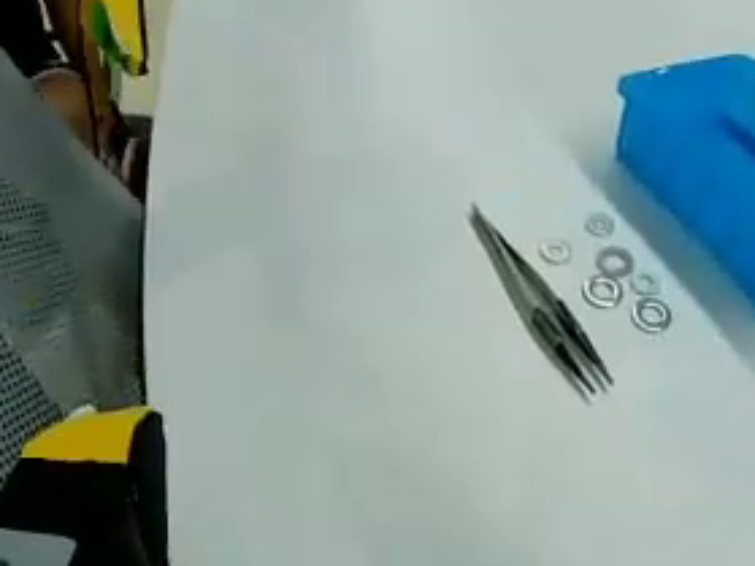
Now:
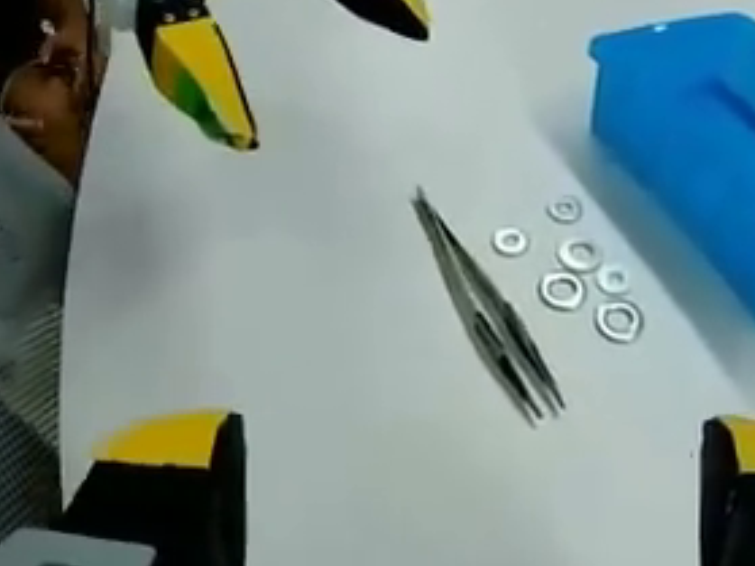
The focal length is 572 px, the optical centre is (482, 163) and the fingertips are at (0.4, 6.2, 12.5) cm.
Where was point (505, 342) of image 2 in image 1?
[561, 332]
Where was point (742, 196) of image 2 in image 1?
[747, 212]
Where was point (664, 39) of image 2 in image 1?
[676, 77]
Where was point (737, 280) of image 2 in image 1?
[746, 282]
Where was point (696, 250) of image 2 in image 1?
[711, 258]
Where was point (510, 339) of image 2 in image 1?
[563, 330]
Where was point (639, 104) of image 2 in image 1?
[660, 134]
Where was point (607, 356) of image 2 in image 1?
[643, 343]
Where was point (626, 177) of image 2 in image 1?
[648, 197]
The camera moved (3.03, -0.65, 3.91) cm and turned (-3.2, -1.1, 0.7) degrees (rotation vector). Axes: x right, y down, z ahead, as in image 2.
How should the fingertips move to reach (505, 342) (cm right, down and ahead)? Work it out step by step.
Match in image 1: (561, 332)
Lens distortion: small
Without the rotation = (561, 332) rotated by (3.2, 1.1, -0.7) degrees = (573, 297)
Disparity in x = 573 − 505 = 68 px
Pixels from centre = 573 − 482 = 91 px
Depth = (focal length × move right − pixels from centre × move ahead) ÷ disparity = (572 × 3.03 − 91 × 3.91) ÷ 68 = (1733.16 − 355.81) ÷ 68 = 1377.35 ÷ 68 = 20.3 cm
Right of the camera ≈ 0.8 cm
Down from the camera ≈ 6.6 cm
From the fingertips = (right, down, depth) − fingertips = (0.8, 6.6, 20.3) − (0.4, 6.2, 12.5) = (0.4, 0.4, 7.8) cm
If I closed now, would that point be between the fingertips? no
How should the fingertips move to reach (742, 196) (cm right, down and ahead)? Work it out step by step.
Match in image 1: (747, 212)
Lens distortion: too large to triangulate
Depth ≈ 20.9 cm
Right of the camera ≈ 10.3 cm
Down from the camera ≈ 1.3 cm
From the fingertips = (right, down, depth) − fingertips = (10.3, 1.3, 20.9) − (0.4, 6.2, 12.5) = (9.9, -4.9, 8.4) cm
If I closed now, would that point be between the fingertips? no
